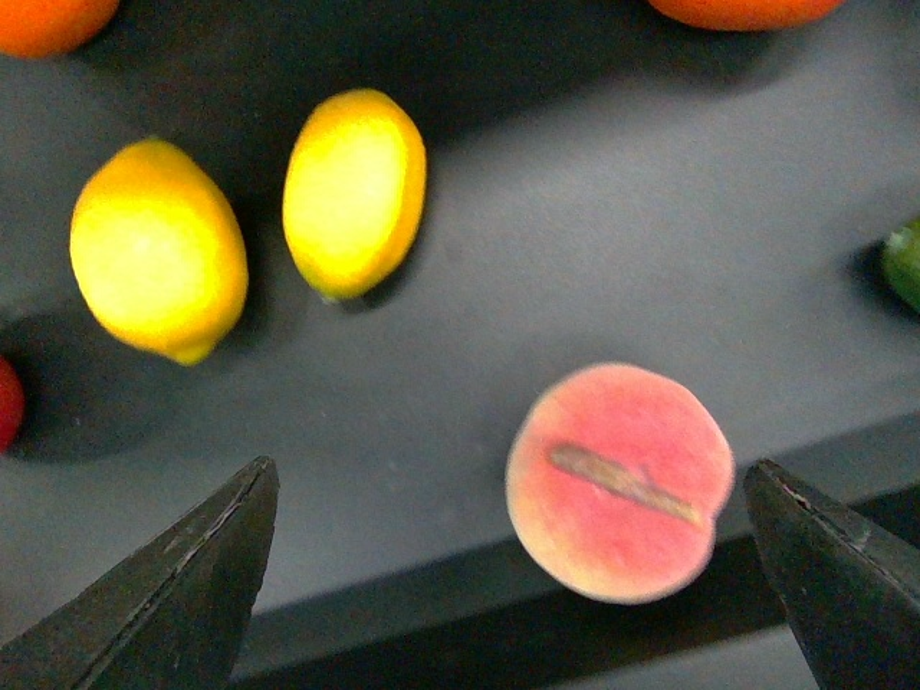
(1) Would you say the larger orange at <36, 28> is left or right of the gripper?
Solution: left
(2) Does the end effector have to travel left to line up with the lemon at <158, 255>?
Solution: yes
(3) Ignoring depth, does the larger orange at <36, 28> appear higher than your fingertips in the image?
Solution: yes
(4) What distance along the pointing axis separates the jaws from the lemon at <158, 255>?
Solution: 13.7 centimetres
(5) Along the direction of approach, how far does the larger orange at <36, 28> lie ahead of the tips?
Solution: 20.5 centimetres
